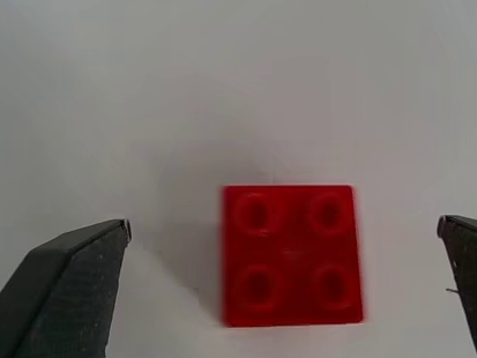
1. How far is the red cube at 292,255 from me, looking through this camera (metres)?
The red cube at 292,255 sits about 0.104 m away.
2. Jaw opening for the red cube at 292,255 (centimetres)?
3.1 cm or so.
